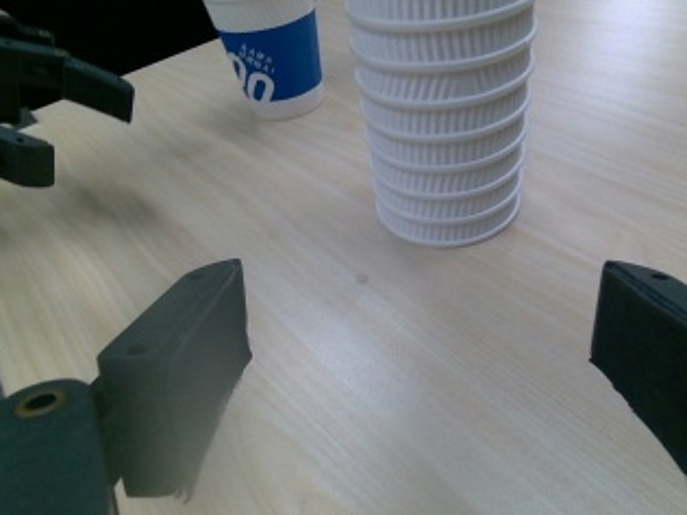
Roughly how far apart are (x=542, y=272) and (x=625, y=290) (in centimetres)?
13.2

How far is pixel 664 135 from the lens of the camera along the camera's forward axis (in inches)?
10.52

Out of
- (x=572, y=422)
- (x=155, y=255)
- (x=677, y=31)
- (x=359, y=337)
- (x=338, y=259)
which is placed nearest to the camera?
(x=572, y=422)

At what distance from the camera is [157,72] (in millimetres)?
488

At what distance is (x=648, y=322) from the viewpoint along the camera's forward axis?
3.03 inches

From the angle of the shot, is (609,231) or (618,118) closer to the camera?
(609,231)

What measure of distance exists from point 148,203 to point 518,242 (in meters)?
0.23

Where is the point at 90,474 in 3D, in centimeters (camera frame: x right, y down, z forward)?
(-2.7, 2.3, 5.2)

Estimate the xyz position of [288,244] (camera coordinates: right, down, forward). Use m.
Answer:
(-0.029, -0.007, 0.254)

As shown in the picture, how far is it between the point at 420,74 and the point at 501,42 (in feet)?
0.10

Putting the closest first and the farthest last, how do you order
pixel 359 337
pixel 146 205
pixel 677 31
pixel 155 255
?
pixel 359 337
pixel 155 255
pixel 146 205
pixel 677 31

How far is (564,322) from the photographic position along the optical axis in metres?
0.19

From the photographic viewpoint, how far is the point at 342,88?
38.8 centimetres

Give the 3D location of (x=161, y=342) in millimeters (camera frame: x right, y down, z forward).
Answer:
(-26, 12, 70)

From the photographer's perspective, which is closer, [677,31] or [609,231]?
[609,231]

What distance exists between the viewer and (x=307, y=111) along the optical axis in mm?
365

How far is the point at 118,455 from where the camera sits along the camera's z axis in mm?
70

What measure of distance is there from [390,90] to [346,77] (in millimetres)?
234

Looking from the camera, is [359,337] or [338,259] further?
[338,259]

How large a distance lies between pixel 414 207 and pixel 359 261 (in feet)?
0.13

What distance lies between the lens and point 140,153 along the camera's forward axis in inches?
14.34

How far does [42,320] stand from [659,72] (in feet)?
1.37

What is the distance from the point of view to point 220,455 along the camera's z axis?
0.573 feet
